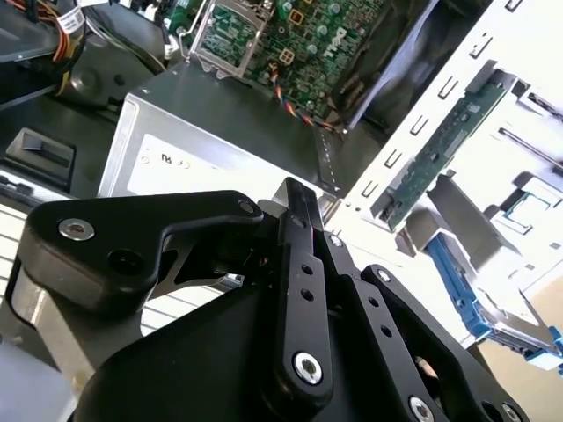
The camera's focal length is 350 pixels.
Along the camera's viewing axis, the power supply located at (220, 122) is 22.6 centimeters out.
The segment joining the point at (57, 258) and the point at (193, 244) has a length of 3.7 centimeters.
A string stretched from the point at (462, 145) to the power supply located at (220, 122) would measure 19.7 centimeters.
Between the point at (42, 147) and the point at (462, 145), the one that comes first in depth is the point at (42, 147).
